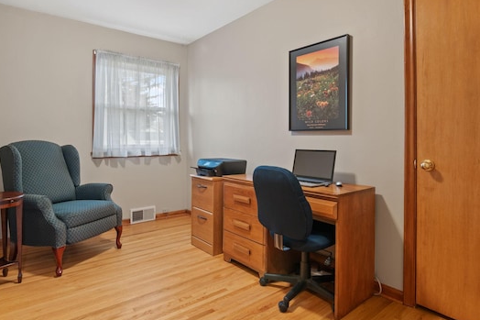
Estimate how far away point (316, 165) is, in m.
2.40
